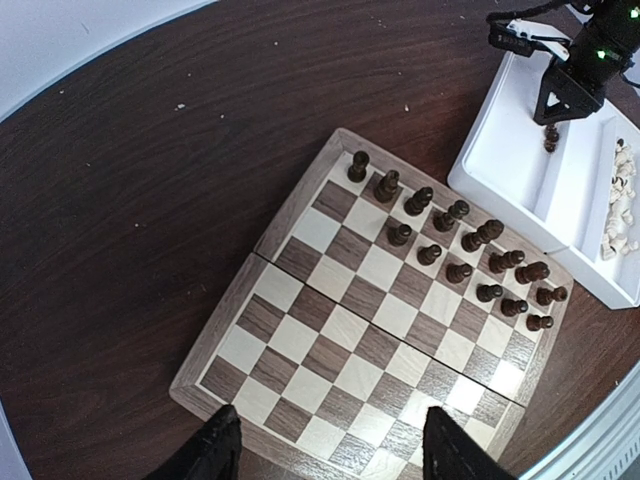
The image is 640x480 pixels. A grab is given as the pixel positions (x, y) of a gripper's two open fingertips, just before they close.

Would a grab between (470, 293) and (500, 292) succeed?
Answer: Yes

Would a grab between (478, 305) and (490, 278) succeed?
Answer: Yes

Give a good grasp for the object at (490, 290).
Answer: [[466, 295], [504, 290]]

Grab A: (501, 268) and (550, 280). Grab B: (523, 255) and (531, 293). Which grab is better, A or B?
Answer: B

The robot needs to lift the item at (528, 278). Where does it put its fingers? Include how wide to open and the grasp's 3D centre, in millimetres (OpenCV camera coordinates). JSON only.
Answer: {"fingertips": [[514, 264], [538, 283]], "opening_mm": 32, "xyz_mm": [181, 22, 273]}

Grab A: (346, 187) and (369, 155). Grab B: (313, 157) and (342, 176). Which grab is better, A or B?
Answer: A

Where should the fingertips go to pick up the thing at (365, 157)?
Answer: [[343, 160], [372, 180]]

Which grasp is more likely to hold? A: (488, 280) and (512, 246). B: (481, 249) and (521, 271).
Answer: A

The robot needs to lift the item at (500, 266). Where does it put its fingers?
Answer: [[494, 245], [506, 282]]

